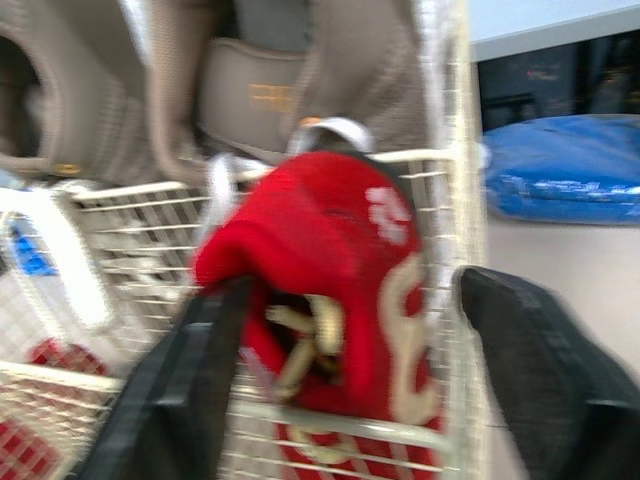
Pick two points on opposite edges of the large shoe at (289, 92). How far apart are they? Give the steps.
True size ≈ 9.3 cm
Edges: (150, 92), (424, 92)
Apparent size = 424 − 150 = 274 px
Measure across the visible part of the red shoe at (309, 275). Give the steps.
True size ≈ 7.1 cm
Edges: (294, 158), (328, 412)
Apparent size = √((328 − 294)² + (412 − 158)²) = 256 px
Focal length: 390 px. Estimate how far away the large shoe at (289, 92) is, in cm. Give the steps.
Depth = focal length × true size / apparent size = 390 × 9.3 / 274 = 13.2 cm
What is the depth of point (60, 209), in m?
0.175
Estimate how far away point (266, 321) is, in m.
0.109
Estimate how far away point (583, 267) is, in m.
0.308
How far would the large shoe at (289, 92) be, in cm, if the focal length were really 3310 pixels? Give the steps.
Depth = focal length × true size / apparent size = 3310 × 9.3 / 274 = 112.3 cm
